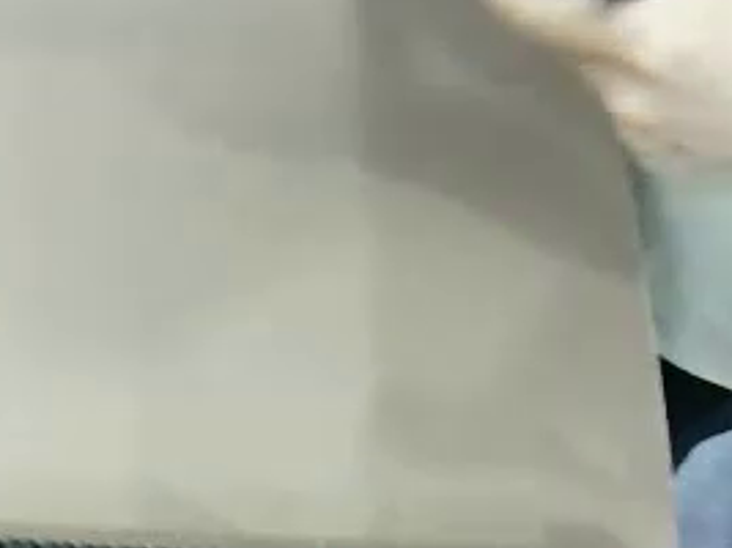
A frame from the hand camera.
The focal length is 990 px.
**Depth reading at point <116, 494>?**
I'd estimate 0.41 metres.

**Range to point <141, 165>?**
I'd estimate 0.49 metres.

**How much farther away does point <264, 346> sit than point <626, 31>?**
Close to 0.17 metres.

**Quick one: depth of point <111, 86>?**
Estimated at 0.50 metres.

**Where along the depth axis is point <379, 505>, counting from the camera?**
It's roughly 0.43 metres from the lens.

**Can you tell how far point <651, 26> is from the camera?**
Its depth is about 0.28 metres.

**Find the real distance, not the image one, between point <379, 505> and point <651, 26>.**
Just about 0.25 metres.

